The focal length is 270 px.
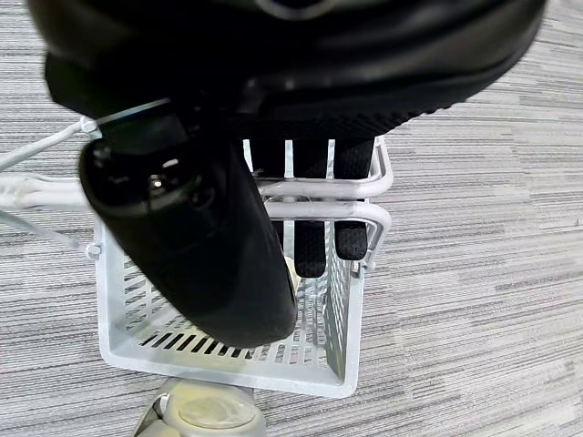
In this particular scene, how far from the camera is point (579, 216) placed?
80.8cm

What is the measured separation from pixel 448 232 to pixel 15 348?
2.990 ft

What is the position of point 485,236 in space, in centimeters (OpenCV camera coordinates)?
(50.5, 2.3, 71.4)

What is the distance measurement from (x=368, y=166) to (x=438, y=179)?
71.1 centimetres

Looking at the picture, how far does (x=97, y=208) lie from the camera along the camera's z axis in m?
0.043

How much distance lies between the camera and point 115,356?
26.8 centimetres

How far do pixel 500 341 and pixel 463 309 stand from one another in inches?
4.84

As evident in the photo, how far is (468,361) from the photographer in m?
0.631

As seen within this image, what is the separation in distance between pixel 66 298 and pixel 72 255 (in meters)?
0.076

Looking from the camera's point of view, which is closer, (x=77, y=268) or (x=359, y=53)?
(x=359, y=53)

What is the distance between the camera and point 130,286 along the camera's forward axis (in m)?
0.294

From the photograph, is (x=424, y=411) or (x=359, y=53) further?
(x=424, y=411)

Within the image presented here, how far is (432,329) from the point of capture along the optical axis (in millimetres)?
628

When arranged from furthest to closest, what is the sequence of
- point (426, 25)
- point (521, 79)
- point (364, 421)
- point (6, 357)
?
point (521, 79), point (364, 421), point (6, 357), point (426, 25)

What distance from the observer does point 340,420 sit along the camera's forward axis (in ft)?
1.789

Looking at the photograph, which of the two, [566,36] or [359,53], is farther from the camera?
[566,36]

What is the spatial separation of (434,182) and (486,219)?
17.4 cm

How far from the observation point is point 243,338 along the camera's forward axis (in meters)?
0.080

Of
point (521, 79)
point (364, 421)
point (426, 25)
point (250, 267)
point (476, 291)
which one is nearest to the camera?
point (426, 25)

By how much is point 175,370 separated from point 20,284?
0.416 m

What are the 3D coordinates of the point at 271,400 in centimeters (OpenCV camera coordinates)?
(-3.7, 33.0, 52.5)

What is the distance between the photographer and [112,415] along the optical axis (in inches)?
18.35

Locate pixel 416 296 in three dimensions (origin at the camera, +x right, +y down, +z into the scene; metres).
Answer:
(0.292, 0.160, 0.636)
